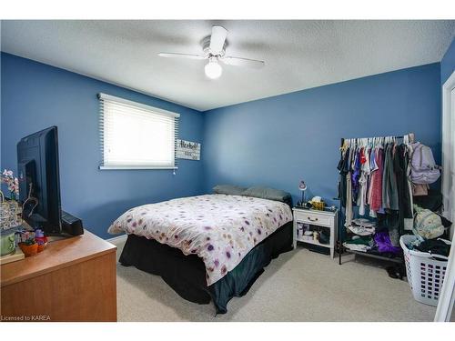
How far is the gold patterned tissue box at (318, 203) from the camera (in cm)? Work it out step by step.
Edge pixels: (310, 203), (325, 203)
Real size ~ 19.8 cm
Size in the image = 325 - 310 = 15 px
Focal length ~ 210 px
Depth = focal length * real size / size in the image = 210 * 19.8 / 15 = 277.2 cm
